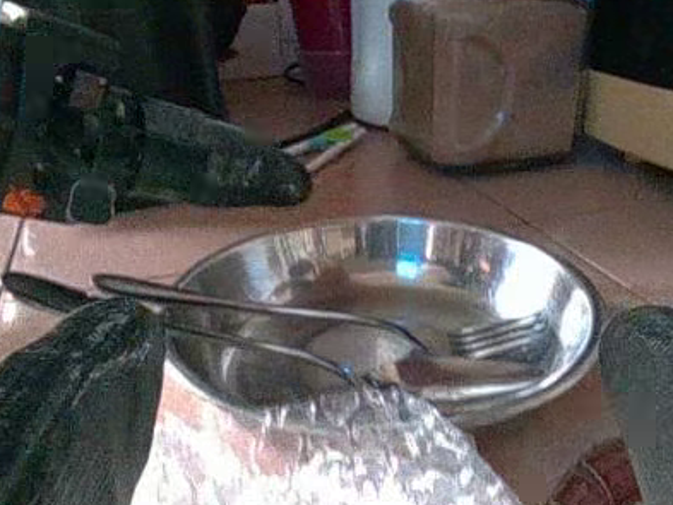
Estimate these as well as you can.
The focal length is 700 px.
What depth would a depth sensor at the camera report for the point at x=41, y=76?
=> 20.9 cm
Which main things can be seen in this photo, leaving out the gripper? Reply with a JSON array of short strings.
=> ["metal dish", "fork", "crinkled shiny wrapper", "boxy container", "tiled surface"]
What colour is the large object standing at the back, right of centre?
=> It is brown.
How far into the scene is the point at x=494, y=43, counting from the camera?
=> 42.7 cm
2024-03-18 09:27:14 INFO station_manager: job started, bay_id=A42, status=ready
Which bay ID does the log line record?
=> A42
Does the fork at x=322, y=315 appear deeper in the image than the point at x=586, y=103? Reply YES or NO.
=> NO
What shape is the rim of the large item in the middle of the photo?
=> Round
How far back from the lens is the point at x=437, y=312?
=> 28.1 cm
